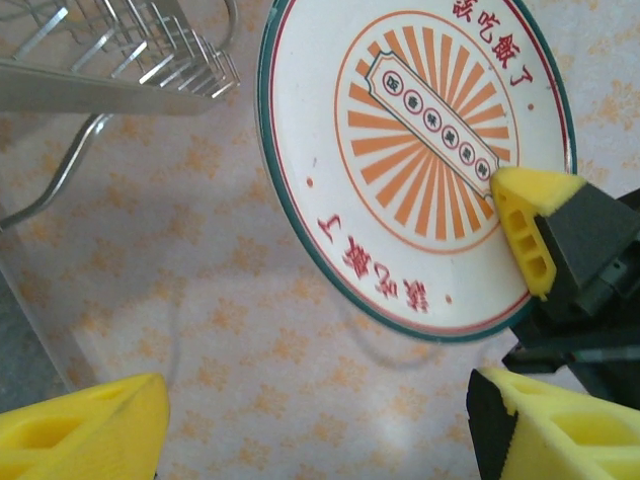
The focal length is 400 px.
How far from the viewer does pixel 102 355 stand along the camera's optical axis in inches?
22.89

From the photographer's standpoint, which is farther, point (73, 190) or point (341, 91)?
point (73, 190)

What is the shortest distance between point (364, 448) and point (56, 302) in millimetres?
500

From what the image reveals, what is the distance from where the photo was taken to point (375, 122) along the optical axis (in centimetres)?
17.1

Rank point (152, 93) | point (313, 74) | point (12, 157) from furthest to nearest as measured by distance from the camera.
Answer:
point (12, 157) > point (152, 93) > point (313, 74)

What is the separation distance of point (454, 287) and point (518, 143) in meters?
0.091

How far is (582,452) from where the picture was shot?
0.058 meters

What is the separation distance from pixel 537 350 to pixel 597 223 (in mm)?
71

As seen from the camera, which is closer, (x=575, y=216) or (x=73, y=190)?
(x=575, y=216)

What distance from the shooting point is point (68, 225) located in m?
0.545

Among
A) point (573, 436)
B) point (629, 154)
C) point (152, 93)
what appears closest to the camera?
point (573, 436)

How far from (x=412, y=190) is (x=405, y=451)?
0.534 m

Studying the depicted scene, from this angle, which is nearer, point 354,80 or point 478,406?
point 478,406

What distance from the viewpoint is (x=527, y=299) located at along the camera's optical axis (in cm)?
19.0

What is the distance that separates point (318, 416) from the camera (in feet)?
1.914

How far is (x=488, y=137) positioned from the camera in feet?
0.672

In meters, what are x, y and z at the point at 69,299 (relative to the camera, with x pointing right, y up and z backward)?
(-0.362, -0.085, -0.566)

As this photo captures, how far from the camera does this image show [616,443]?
0.215 ft

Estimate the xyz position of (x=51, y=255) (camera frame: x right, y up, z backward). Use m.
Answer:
(-0.380, -0.022, -0.555)

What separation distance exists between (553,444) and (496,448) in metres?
0.021

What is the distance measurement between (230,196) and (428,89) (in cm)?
38.0

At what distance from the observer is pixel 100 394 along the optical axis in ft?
0.257

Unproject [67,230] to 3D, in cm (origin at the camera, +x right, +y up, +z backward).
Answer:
(-35.2, 1.3, -54.7)
